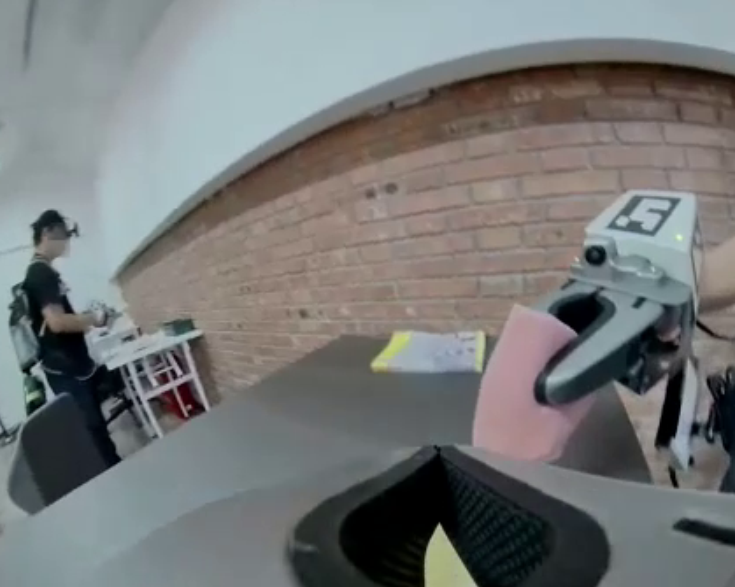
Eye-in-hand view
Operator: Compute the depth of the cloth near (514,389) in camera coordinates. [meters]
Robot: 0.13 metres
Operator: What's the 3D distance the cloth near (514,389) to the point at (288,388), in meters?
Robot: 0.59 metres
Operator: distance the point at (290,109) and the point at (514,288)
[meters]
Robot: 0.81 metres
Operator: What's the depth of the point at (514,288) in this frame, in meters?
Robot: 0.60 metres
